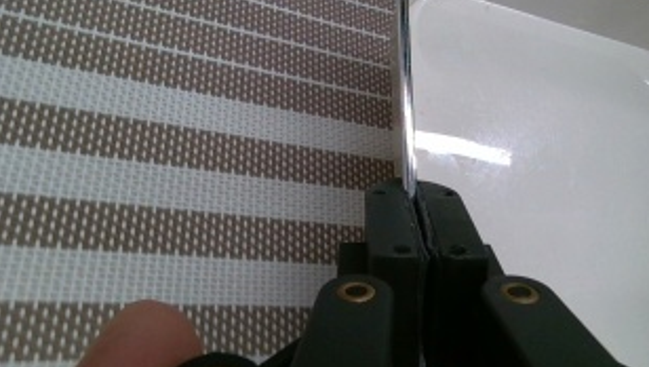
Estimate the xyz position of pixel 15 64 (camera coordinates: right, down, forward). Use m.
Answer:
(-0.073, -0.028, 0.116)

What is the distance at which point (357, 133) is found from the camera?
5.67 inches

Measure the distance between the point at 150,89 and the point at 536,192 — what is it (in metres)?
0.128

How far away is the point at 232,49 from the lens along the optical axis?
14.0 centimetres

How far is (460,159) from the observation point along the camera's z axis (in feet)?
0.495

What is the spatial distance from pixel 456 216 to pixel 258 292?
0.177ft

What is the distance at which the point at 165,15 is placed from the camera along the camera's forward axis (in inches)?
5.36

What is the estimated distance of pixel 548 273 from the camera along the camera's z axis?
14.4cm

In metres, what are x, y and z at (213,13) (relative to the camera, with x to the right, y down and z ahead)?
(-0.033, -0.051, 0.142)

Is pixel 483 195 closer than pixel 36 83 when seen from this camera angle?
No

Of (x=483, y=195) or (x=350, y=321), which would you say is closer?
(x=350, y=321)

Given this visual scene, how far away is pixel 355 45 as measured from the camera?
0.518 feet

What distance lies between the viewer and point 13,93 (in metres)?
0.113

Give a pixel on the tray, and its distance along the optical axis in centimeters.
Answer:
[574,152], 16.7 centimeters

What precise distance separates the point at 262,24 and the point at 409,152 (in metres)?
0.073

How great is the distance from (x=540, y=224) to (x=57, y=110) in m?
0.147

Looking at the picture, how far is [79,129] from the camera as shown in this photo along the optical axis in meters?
0.115

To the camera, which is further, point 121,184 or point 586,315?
point 586,315
